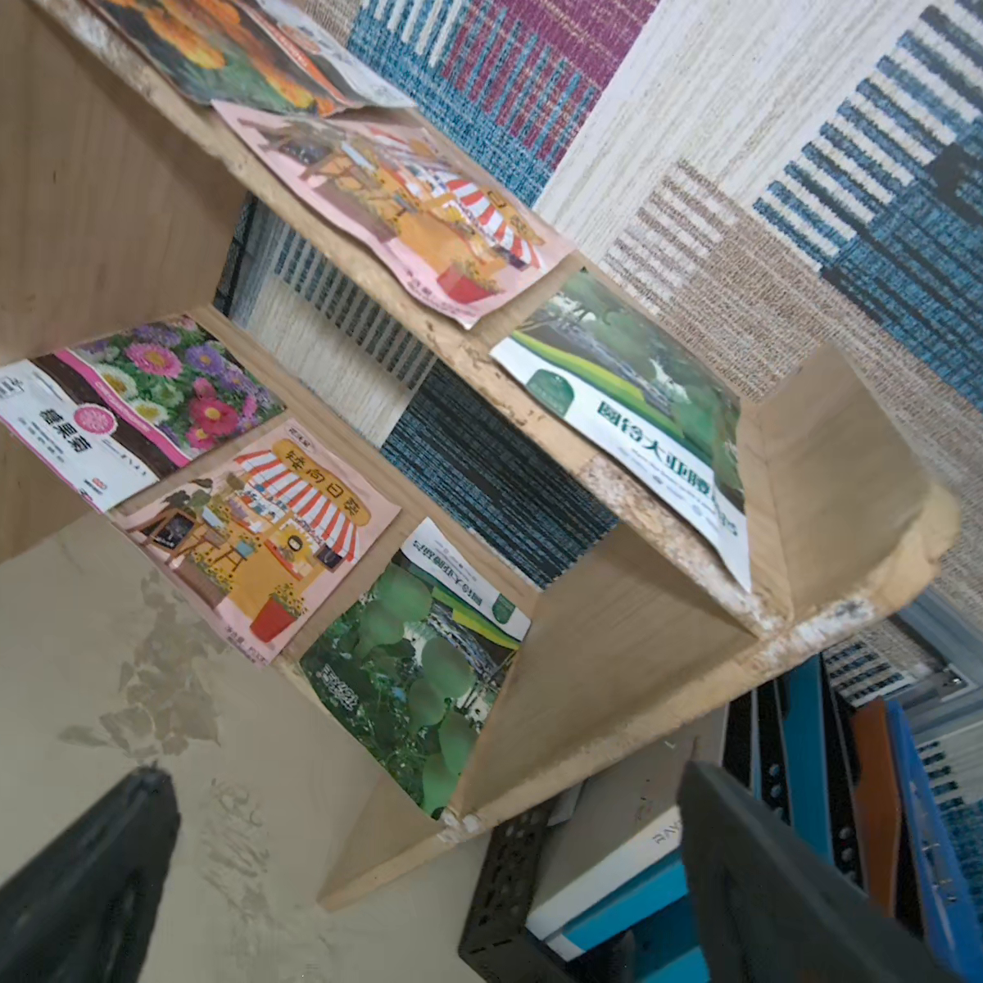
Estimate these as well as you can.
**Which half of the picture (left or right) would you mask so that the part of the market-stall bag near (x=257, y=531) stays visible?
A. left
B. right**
B.

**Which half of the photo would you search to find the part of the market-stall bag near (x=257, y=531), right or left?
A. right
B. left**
B.

